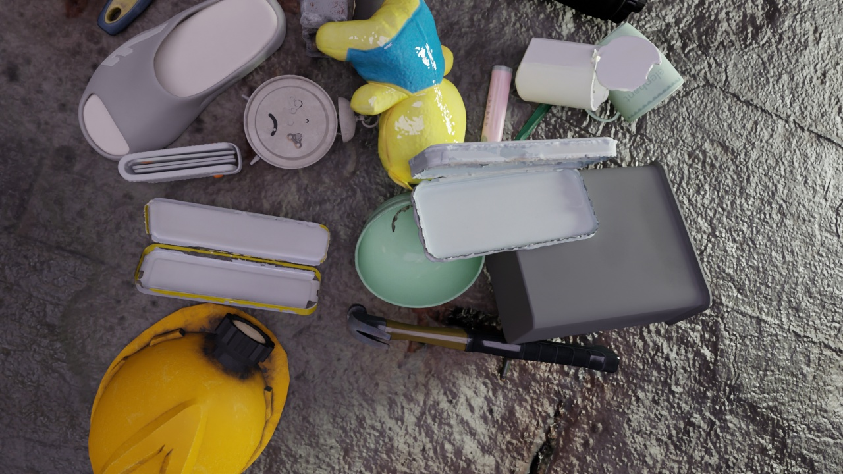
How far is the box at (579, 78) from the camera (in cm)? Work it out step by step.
Edges: (519, 64), (661, 61)
Actual span ≈ 16.6 cm
Span in the image = sqrt((661 - 519)^2 + (64 - 61)^2) = 142 px
Focal length ≈ 600 px
Depth = focal length * actual span / span in the image = 600 * 16.6 / 142 = 70.1 cm
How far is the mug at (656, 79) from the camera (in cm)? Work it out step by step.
Edges: (604, 37), (659, 105)
Actual span ≈ 11.1 cm
Span in the image = sqrt((659 - 604)^2 + (105 - 37)^2) = 87 px
Depth = focal length * actual span / span in the image = 600 * 11.1 / 87 = 76.6 cm
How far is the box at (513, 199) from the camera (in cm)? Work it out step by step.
Edges: (409, 166), (616, 151)
Actual span ≈ 21.6 cm
Span in the image = sqrt((616 - 409)^2 + (166 - 151)^2) = 208 px
Depth = focal length * actual span / span in the image = 600 * 21.6 / 208 = 62.3 cm
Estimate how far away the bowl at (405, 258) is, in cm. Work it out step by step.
Edges: (369, 216), (460, 295)
Actual span ≈ 14.3 cm
Span in the image = sqrt((460 - 369)^2 + (295 - 216)^2) = 121 px
Depth = focal length * actual span / span in the image = 600 * 14.3 / 121 = 70.9 cm
